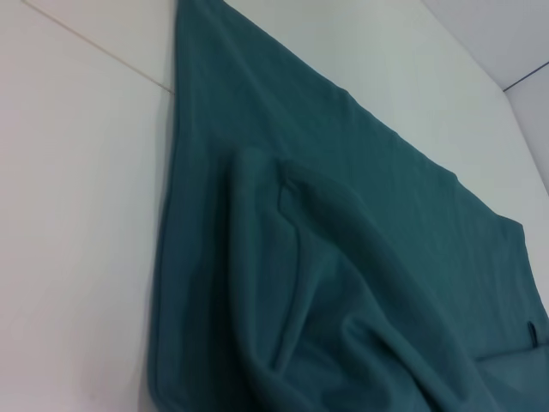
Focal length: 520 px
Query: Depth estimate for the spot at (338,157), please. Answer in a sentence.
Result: The range from the camera to the spot at (338,157) is 0.43 metres.
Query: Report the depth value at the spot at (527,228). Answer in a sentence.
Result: The spot at (527,228) is at a depth of 0.73 metres.
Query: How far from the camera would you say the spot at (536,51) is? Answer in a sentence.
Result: The depth of the spot at (536,51) is 0.98 metres.
